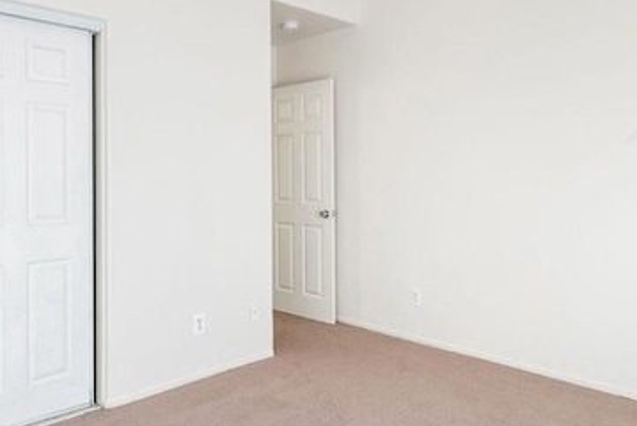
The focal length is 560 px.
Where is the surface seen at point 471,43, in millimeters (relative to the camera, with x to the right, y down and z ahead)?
(989, -1111, 3695)

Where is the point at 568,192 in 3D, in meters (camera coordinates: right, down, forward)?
(1.43, -0.12, 3.34)

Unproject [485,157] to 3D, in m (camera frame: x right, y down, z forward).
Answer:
(1.06, -0.36, 3.68)

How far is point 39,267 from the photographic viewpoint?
2.65 m

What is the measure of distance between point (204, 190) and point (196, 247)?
1.11ft

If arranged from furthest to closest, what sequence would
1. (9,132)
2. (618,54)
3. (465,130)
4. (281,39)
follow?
(281,39), (465,130), (618,54), (9,132)

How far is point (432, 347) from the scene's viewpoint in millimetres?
3981

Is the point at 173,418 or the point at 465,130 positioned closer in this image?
the point at 173,418

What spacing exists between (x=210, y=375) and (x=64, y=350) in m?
0.89

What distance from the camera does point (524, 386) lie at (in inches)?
130

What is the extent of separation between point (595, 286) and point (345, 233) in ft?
6.03

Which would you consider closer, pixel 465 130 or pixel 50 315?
pixel 50 315

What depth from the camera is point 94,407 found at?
2855 mm

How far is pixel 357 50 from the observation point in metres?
4.34

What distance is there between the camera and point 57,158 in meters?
2.69

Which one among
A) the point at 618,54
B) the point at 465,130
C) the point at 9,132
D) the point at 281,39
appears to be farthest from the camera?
the point at 281,39

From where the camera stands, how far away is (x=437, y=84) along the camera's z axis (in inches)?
153

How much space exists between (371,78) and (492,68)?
96 centimetres

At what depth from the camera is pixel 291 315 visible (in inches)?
191

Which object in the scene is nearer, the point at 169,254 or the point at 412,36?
the point at 169,254

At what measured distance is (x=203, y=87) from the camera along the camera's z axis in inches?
127

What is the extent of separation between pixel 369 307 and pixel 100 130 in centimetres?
247

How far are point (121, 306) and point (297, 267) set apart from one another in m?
2.09
